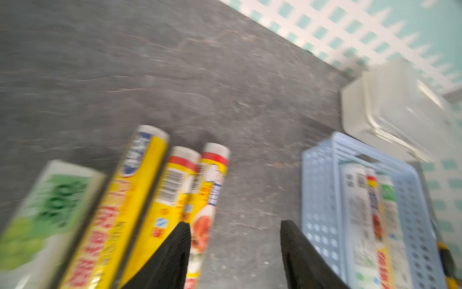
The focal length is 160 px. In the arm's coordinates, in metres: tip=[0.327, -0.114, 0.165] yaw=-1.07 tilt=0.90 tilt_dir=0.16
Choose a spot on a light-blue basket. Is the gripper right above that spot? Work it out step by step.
Light-blue basket: at (323, 218)
Going straight down, the gripper lands at: (189, 216)
Offset right in the picture ≈ 0.196 m
Offset up in the picture ≈ -0.004 m
Picture right, in the arm's axes = (cos(yaw), sin(yaw)) = (cos(-1.07), sin(-1.07)) = (0.480, -0.877)
Picture up, in the arm's axes = (-sin(yaw), cos(yaw)) = (0.877, 0.480)
Move = offset right × picture right + offset up × picture up = 0.196 × (0.480, -0.877) + (-0.004) × (0.877, 0.480) = (0.091, -0.174) m
Target = tip + move = (0.327, -0.114) + (0.091, -0.174) = (0.418, -0.288) m
Distance to move = √(0.091² + (-0.174)²) = 0.196 m
Lined up (within 0.02 m)? 0.196 ≥ 0.02, so no
